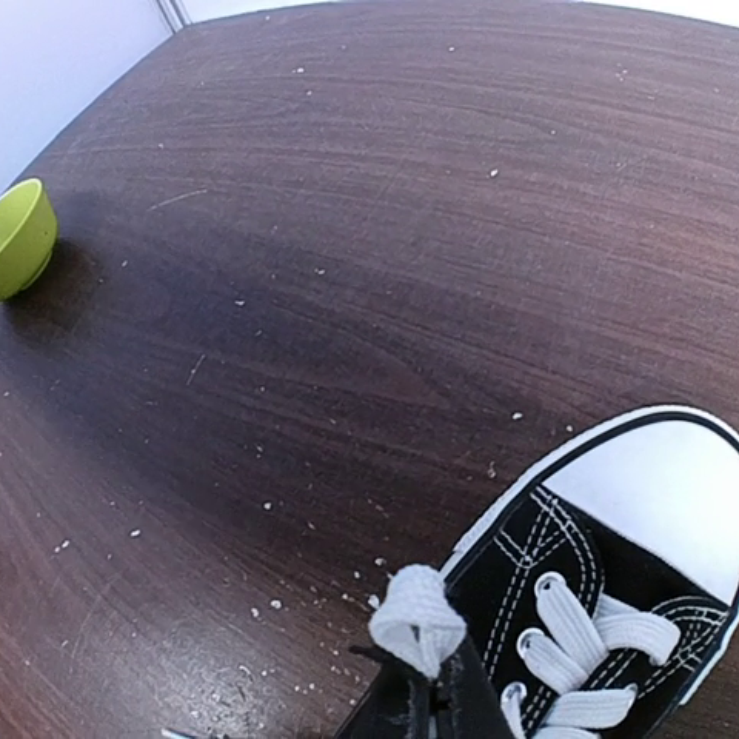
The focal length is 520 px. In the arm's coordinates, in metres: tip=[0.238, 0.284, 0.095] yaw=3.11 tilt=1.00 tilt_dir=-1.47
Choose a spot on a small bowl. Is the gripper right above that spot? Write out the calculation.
Small bowl: pixel (5, 253)
Where the gripper would land: (483, 653)
Offset right in the image ≈ -0.316 m
Offset up in the image ≈ 0.226 m
Image right, in the arm's axes = (cos(yaw), sin(yaw)) = (cos(3.11), sin(3.11)) = (-1.000, 0.032)
Image up, in the arm's axes = (-sin(yaw), cos(yaw)) = (-0.032, -1.000)
Move = offset right · image right + offset up · image up = -0.316 · (-1.000, 0.032) + 0.226 · (-0.032, -1.000) = (0.309, -0.236) m
Target = tip + move = (0.238, 0.284) + (0.309, -0.236) = (0.547, 0.048) m
Length of the move = √(0.309² + (-0.236)²) = 0.389 m
Lined up (within 0.02 m)? 0.389 ≥ 0.02, so no
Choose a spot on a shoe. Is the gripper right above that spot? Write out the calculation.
Shoe: pixel (582, 608)
Where the gripper would land: (483, 653)
Offset right in the image ≈ 0.032 m
Offset up in the image ≈ 0.009 m
Image right, in the arm's axes = (cos(yaw), sin(yaw)) = (cos(3.11), sin(3.11)) = (-1.000, 0.032)
Image up, in the arm's axes = (-sin(yaw), cos(yaw)) = (-0.032, -1.000)
Move = offset right · image right + offset up · image up = 0.032 · (-1.000, 0.032) + 0.009 · (-0.032, -1.000) = (-0.032, -0.008) m
Target = tip + move = (0.238, 0.284) + (-0.032, -0.008) = (0.206, 0.276) m
Length of the move = √((-0.032)² + (-0.008)²) = 0.033 m
Lined up (within 0.02 m)? 0.033 ≥ 0.02, so no
